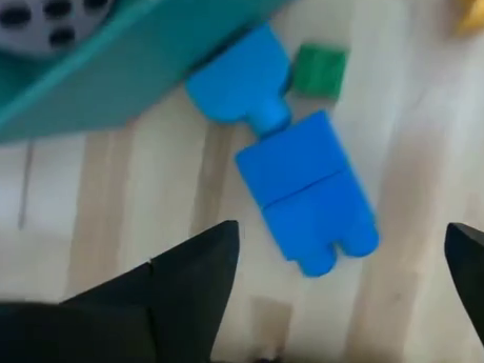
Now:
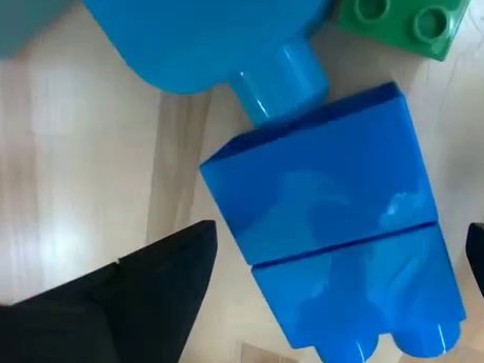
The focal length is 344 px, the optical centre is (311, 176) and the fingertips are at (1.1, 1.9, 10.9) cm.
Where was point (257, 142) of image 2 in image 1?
[262, 139]
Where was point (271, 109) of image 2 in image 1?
[265, 125]
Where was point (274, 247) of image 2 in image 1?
[273, 193]
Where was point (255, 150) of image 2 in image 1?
[262, 143]
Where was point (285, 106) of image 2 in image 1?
[271, 123]
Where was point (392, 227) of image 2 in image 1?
[329, 174]
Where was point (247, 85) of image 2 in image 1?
[254, 116]
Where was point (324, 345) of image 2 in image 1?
[304, 257]
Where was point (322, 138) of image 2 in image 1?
[290, 133]
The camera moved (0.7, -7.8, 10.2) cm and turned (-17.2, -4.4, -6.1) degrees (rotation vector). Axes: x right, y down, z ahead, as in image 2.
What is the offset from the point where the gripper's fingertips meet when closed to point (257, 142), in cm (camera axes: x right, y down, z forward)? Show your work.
Match in image 1: (262, 139)
Lens distortion: small
Without the rotation = (262, 139) rotated by (17.2, 4.4, 6.1) degrees = (296, 24)
Shift in y = 24 − 142 = -118 px
Pixels from centre = 24 − 176 = -152 px
Depth = (focal length × move down − pixels from centre × move ahead) ÷ shift = (344 × (-7.8) − (-152) × 10.2) ÷ (-118) = (-2683.2 − (-1550.4)) ÷ (-118) = -1132.8 ÷ (-118) = 9.6 cm
Right of the camera = (x − centre x) × depth ÷ focal length = (257 − 311) × 9.6 ÷ 344 = -1.5 cm
Down from the camera = (y − centre y) × depth ÷ focal length = (142 − 176) × 9.6 ÷ 344 = -0.9 cm
Offset = (right, down, depth) − fingertips = (-1.5, -0.9, 9.6) − (1.1, 1.9, 10.9) = (-2.6, -2.8, -1.3) cm
Between the fingers? no
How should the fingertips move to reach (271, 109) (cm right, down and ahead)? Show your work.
Match in image 1: (265, 125)
Lens distortion: small
Without the rotation = (265, 125) rotated by (17.2, 4.4, 6.1) degrees = (301, 8)
Shift in y = 8 − 109 = -101 px
Pixels from centre = 8 − 176 = -168 px
Depth = (focal length × move down − pixels from centre × move ahead) ÷ shift = (344 × (-7.8) − (-168) × 10.2) ÷ (-101) = (-2683.2 − (-1713.6)) ÷ (-101) = -969.6 ÷ (-101) = 9.6 cm
Right of the camera = (x − centre x) × depth ÷ focal length = (271 − 311) × 9.6 ÷ 344 = -1.1 cm
Down from the camera = (y − centre y) × depth ÷ focal length = (109 − 176) × 9.6 ÷ 344 = -1.9 cm
Offset = (right, down, depth) − fingertips = (-1.1, -1.9, 9.6) − (1.1, 1.9, 10.9) = (-2.2, -3.8, -1.3) cm
Between the fingers? no
